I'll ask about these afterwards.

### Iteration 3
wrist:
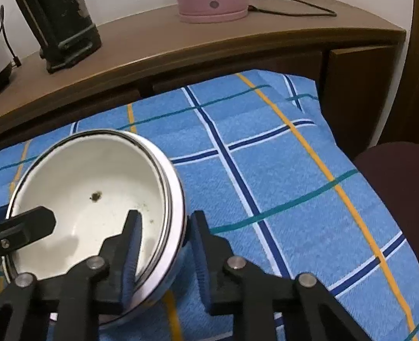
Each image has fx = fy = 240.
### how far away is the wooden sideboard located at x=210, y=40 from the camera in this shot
Approx. 12.2 in


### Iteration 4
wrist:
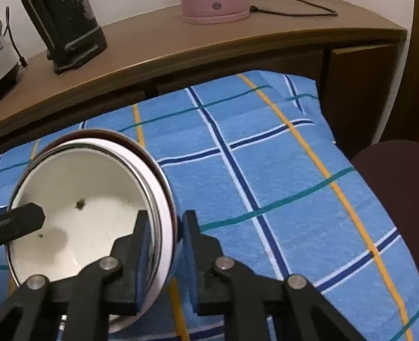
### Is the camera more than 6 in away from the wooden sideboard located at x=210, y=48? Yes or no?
Yes

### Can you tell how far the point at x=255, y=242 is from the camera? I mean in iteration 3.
Approx. 6.5 in


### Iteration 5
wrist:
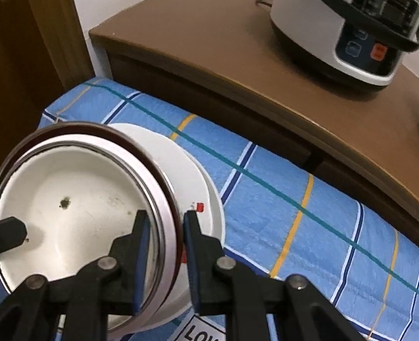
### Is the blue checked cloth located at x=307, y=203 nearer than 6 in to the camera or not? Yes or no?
No

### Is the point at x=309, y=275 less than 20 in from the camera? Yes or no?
Yes

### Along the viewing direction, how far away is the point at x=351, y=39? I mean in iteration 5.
Approx. 7.8 in

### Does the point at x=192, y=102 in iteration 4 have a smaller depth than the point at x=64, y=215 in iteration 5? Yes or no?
No

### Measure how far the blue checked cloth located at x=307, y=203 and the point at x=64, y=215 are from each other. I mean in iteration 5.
Approx. 8.8 in

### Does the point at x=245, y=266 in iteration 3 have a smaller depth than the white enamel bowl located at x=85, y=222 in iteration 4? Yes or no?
Yes

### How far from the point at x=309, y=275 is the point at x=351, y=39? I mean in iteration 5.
Approx. 9.7 in

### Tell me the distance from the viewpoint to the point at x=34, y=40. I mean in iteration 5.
Approx. 9.0 in

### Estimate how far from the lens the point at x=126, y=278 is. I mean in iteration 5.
Approx. 2.8 in

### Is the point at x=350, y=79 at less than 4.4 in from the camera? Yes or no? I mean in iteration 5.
No

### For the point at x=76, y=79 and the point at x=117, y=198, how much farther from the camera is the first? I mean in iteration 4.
Approx. 6.4 in

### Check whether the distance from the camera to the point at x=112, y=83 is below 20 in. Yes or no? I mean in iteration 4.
Yes

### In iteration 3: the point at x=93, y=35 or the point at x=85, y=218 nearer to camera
The point at x=85, y=218

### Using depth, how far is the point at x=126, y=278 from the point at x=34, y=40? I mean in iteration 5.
Approx. 13.6 in

